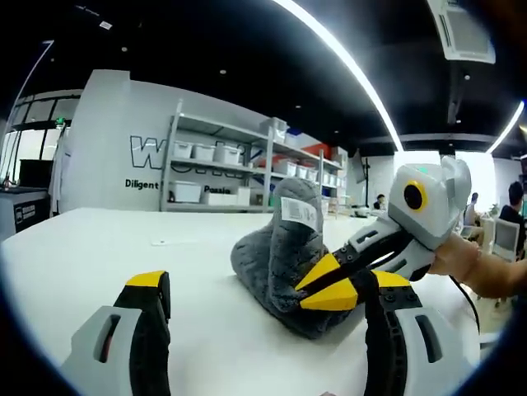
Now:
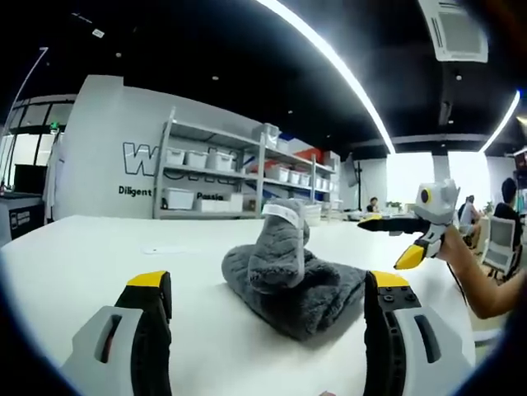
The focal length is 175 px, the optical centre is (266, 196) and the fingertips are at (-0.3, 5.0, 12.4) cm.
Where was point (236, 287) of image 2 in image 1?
[246, 280]
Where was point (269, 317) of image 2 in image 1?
[279, 313]
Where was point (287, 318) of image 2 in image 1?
[297, 314]
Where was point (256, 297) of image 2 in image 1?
[266, 292]
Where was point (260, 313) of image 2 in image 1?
[270, 309]
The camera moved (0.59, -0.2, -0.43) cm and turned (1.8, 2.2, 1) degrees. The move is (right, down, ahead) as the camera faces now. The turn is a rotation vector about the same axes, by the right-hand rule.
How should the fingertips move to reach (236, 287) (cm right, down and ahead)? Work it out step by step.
In image 1: (246, 280)
Lens distortion: too large to triangulate
Estimated depth: about 21.7 cm
Right of the camera: about -4.1 cm
Down from the camera: about 12.5 cm
Offset = (right, down, depth) - fingertips = (-4.1, 12.5, 21.7) - (-0.3, 5.0, 12.4) = (-3.8, 7.5, 9.3) cm
Would closing now pinch that exact spot? no
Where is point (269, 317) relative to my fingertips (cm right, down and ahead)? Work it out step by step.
In image 1: (279, 313)
Lens distortion: too large to triangulate
Estimated depth: about 15.7 cm
Right of the camera: about 0.3 cm
Down from the camera: about 13.0 cm
Offset = (right, down, depth) - fingertips = (0.3, 13.0, 15.7) - (-0.3, 5.0, 12.4) = (0.6, 8.0, 3.3) cm
Would closing now pinch that exact spot? no
